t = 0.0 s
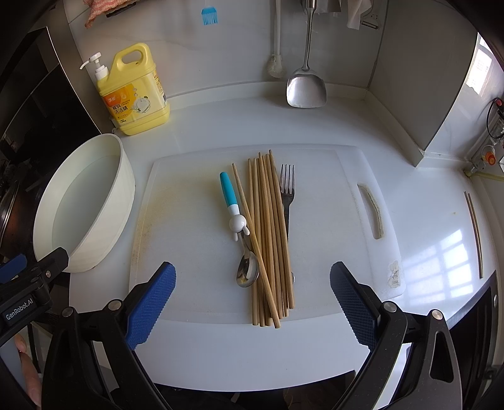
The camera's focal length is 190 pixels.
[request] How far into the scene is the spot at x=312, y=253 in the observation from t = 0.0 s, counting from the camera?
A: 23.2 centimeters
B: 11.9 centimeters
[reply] A
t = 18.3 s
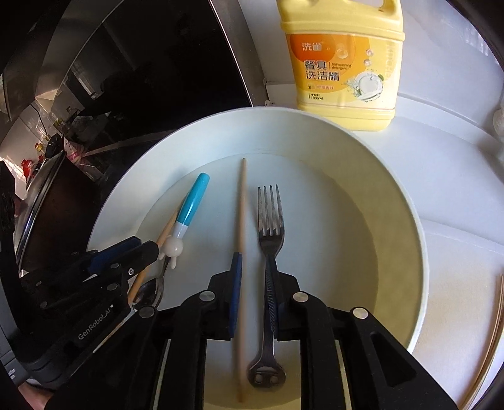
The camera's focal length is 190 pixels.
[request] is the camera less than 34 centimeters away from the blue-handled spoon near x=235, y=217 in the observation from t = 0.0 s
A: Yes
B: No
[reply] A
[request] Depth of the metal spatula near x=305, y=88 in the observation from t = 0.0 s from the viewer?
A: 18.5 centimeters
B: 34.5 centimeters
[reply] B
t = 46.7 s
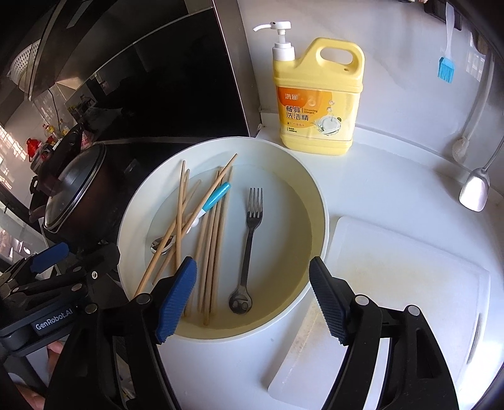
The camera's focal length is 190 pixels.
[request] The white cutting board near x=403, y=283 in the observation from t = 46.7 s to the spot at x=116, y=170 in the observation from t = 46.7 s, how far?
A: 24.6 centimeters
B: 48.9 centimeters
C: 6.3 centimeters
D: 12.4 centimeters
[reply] B
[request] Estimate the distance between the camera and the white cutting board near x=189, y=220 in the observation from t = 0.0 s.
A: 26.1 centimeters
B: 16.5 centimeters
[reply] A
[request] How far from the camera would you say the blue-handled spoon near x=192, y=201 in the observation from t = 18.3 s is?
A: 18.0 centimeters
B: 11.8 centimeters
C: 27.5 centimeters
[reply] A
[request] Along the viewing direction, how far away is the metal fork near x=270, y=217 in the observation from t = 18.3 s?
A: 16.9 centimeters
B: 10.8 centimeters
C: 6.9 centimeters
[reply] A
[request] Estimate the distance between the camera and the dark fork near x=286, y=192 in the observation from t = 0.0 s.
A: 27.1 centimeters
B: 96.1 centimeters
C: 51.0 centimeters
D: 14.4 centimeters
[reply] A
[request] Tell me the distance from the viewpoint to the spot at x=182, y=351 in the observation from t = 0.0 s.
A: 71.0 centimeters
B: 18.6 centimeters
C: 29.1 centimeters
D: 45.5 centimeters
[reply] B
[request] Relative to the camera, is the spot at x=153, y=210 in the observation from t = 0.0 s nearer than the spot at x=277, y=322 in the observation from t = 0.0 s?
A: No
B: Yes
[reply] A
